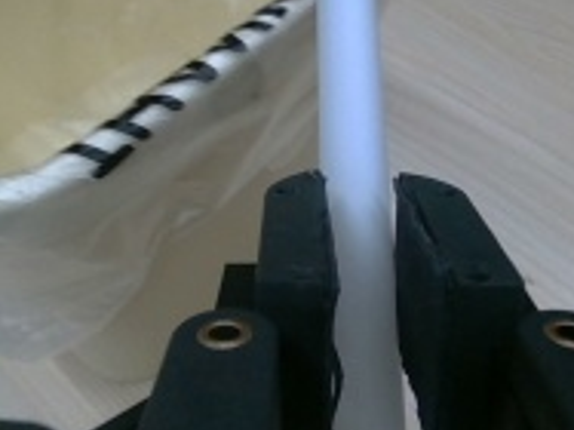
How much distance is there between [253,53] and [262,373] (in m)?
0.113

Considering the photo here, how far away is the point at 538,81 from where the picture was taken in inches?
13.84

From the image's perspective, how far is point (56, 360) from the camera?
0.277 meters

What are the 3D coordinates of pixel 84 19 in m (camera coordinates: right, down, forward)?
(-0.097, -0.093, 0.317)

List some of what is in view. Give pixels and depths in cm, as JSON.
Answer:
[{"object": "white stick", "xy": [354, 93], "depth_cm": 11.4}]

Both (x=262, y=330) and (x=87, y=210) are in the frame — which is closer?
(x=262, y=330)

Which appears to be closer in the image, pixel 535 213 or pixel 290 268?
pixel 290 268

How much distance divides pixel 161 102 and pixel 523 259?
0.659ft

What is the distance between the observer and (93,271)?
176 millimetres

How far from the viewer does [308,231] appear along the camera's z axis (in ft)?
0.283

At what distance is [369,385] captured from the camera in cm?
9.1

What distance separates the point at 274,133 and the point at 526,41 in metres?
0.236

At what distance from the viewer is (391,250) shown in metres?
0.103

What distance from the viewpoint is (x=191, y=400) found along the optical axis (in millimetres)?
63

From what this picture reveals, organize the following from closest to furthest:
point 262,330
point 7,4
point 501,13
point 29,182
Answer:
1. point 262,330
2. point 29,182
3. point 7,4
4. point 501,13

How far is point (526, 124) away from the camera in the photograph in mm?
337

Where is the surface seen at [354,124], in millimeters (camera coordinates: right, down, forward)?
(11, -15, 111)

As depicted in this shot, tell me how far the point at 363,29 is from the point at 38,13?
225 mm
